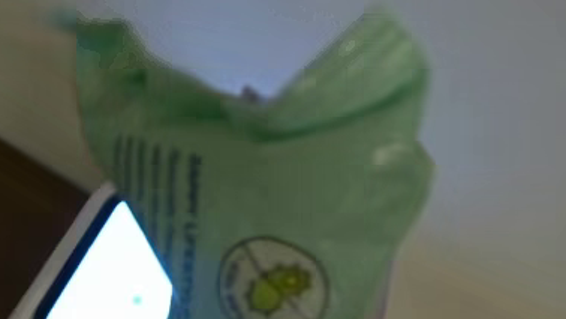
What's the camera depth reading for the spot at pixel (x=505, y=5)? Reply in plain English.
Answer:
The camera is 0.180 m from the spot at pixel (x=505, y=5).
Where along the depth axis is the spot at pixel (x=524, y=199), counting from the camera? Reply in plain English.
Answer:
0.224 m, roughly.
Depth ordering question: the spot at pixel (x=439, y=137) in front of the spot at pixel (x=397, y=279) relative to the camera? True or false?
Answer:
true
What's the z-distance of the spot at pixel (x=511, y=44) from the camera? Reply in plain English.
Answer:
Depth: 0.185 m.
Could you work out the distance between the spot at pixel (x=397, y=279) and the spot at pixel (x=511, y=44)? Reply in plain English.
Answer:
It comes to 0.156 m.
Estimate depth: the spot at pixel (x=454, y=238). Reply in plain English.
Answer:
Estimated at 0.251 m.
